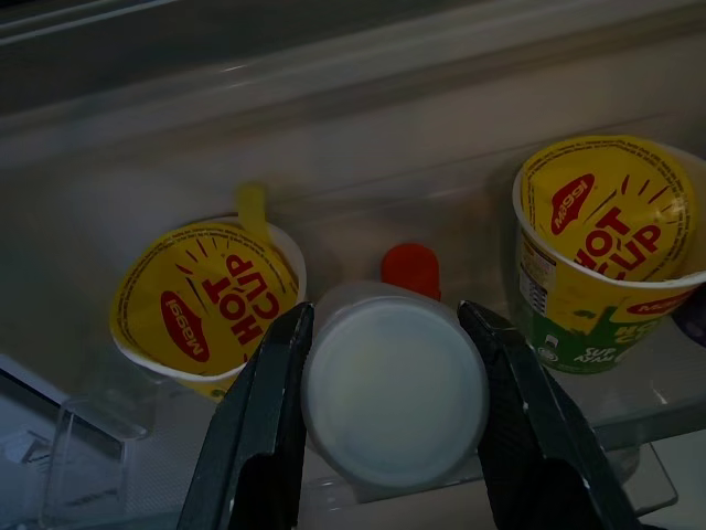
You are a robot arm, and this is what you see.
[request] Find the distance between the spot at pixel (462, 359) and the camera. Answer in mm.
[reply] Roughly 83 mm from the viewpoint.
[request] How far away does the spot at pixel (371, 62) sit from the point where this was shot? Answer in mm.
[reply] About 162 mm from the camera.
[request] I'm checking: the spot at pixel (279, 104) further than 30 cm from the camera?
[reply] No
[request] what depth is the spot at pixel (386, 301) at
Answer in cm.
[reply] 8.5 cm from the camera.
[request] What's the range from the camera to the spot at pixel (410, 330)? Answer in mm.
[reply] Maybe 84 mm.
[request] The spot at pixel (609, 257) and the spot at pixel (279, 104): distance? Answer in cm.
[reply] Around 17.0 cm, point to point.
